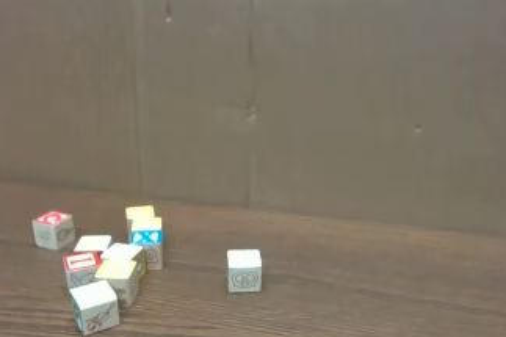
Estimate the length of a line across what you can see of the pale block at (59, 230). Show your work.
Physical size ≈ 4.1 cm
Edges: (33, 230), (74, 230)
Size in pixels = 74 - 33 = 41 px
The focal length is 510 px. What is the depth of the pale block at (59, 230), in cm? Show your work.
Distance = focal length * physical size / size in pixels = 510 * 4.1 / 41 = 51.0 cm
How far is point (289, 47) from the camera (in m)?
0.559
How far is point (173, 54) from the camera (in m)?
0.594
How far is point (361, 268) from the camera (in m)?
0.515
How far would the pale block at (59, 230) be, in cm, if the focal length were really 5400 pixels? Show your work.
Distance = focal length * physical size / size in pixels = 5400 * 4.1 / 41 = 540.0 cm
